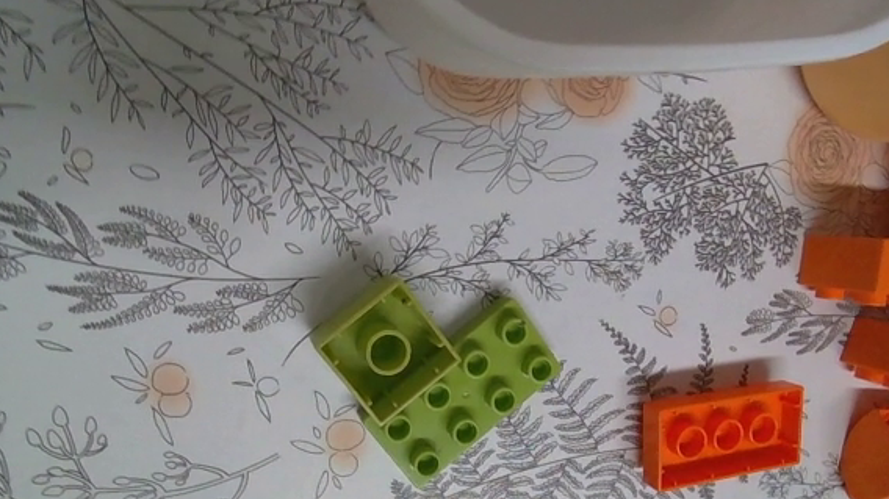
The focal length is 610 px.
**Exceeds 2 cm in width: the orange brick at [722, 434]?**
Yes.

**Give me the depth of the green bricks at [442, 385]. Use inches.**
7.5 in.

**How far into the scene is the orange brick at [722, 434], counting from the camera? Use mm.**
231 mm.

